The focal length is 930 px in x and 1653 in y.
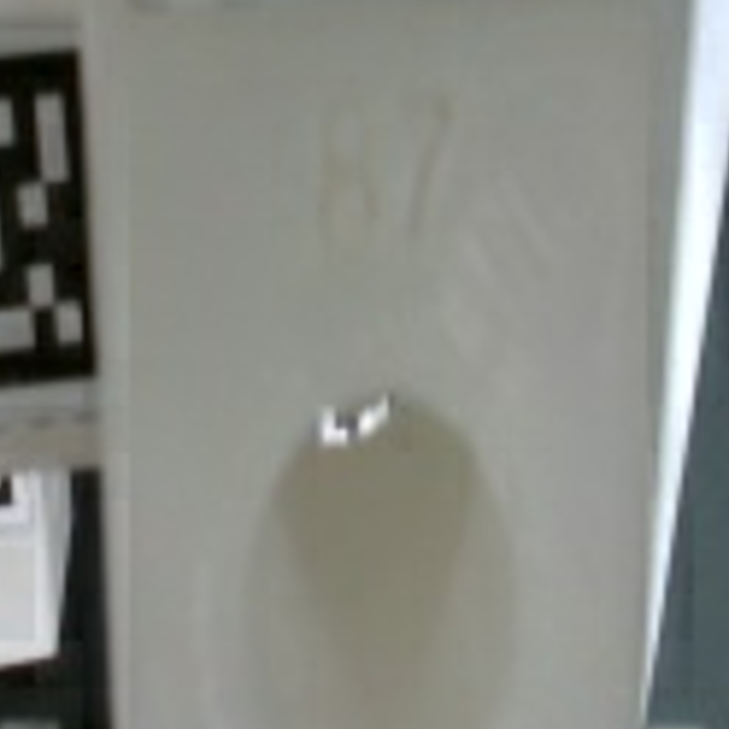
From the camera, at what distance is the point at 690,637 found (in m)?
0.234

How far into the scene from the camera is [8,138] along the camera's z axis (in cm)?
8.8

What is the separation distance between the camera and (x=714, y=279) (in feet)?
0.699

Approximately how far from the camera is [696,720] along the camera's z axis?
0.240 meters

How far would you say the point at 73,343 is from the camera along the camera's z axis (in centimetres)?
9.3

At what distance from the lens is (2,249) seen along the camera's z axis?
0.090m

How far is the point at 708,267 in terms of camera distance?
177 millimetres
